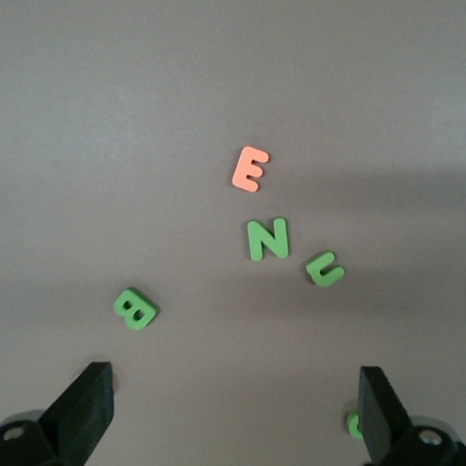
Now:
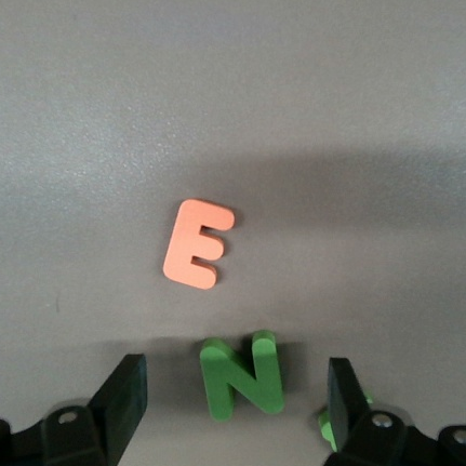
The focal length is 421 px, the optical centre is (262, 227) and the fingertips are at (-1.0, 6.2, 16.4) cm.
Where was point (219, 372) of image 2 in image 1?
[257, 235]
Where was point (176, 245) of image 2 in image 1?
[239, 169]
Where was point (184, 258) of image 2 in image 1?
[242, 176]
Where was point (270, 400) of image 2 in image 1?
[282, 250]
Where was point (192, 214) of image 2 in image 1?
[248, 154]
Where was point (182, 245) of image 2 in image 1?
[242, 169]
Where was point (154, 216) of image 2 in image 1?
[228, 154]
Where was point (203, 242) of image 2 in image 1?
[252, 168]
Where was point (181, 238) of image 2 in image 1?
[241, 165]
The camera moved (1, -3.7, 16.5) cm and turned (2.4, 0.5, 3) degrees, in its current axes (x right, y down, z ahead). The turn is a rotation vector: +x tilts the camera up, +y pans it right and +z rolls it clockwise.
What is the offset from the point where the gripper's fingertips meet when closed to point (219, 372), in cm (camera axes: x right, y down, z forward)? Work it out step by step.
Same point in image 1: (257, 235)
Lens distortion: small
With the camera's turn undone = (257, 235) rotated by (-2.4, -0.5, -3) degrees = (254, 253)
Disparity in y = 253 − 372 = -119 px
Pixels from centre = 253 − 227 = 26 px
Depth = (focal length × move down − pixels from centre × move ahead) / disparity = (421 × (-3.7) − 26 × 16.5) / (-119) = (-1557.7 − 429) / (-119) = -1986.7 / (-119) = 16.7 cm
Right of the camera = (x − centre x) × depth / focal length = (219 − 262) × 16.7 / 421 = -1.7 cm
Down from the camera = (y − centre y) × depth / focal length = (372 − 227) × 16.7 / 421 = 5.8 cm
Offset = (right, down, depth) − fingertips = (-1.7, 5.8, 16.7) − (-1.0, 6.2, 16.4) = (-0.7, -0.4, 0.3) cm
Between the fingers? yes
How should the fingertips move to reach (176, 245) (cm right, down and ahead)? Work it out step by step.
Same point in image 1: (239, 169)
Lens distortion: small
With the camera's turn undone = (239, 169) rotated by (-2.4, -0.5, -3) degrees = (233, 188)
Disparity in x = 233 − 176 = 57 px
Pixels from centre = 233 − 262 = -29 px
Depth = (focal length × move right − pixels from centre × move ahead) / disparity = (421 × 1 − (-29) × 16.5) / 57 = (421 − (-478.5)) / 57 = 899.5 / 57 = 15.8 cm
Right of the camera = (x − centre x) × depth / focal length = (176 − 262) × 15.8 / 421 = -3.2 cm
Down from the camera = (y − centre y) × depth / focal length = (245 − 227) × 15.8 / 421 = 0.7 cm
Offset = (right, down, depth) − fingertips = (-3.2, 0.7, 15.8) − (-1.0, 6.2, 16.4) = (-2.2, -5.5, -0.6) cm
Between the fingers? no
